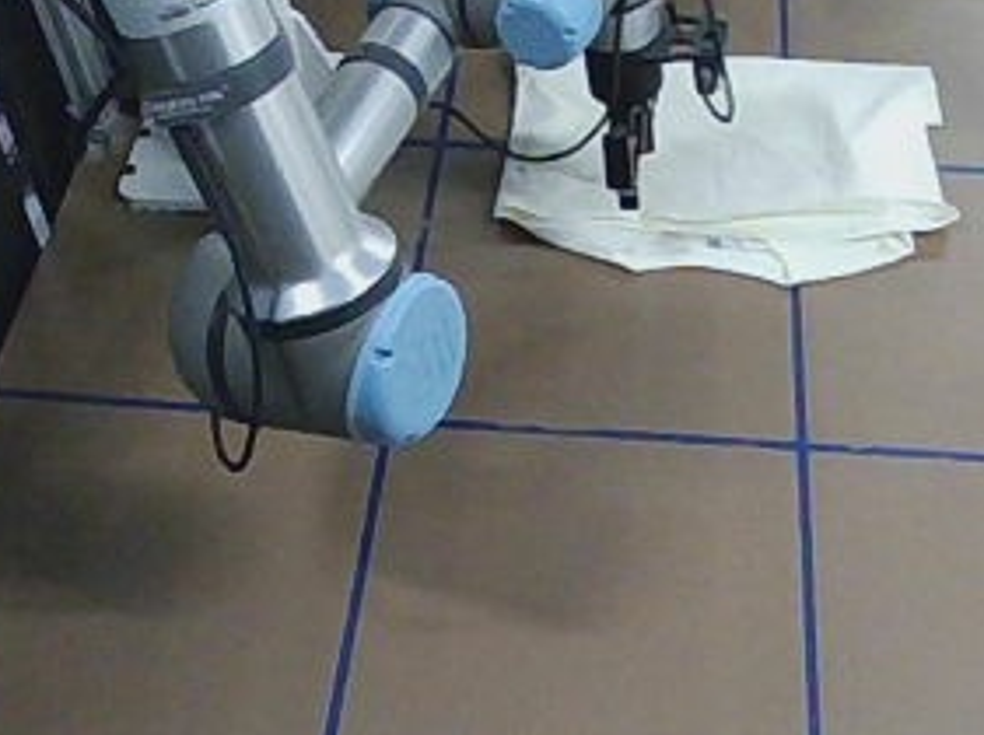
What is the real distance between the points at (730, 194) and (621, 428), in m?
0.34
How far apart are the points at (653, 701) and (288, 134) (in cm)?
56.3
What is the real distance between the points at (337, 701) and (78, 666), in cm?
22.5
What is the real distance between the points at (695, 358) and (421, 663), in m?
0.42
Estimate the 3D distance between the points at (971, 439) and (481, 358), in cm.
48.4
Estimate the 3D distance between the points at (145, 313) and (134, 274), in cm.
5.9
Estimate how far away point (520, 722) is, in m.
1.07
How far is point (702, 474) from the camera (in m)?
1.22
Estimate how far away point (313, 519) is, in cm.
118.5
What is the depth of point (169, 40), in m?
0.70
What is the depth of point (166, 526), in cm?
118.2
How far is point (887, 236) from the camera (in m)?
1.38
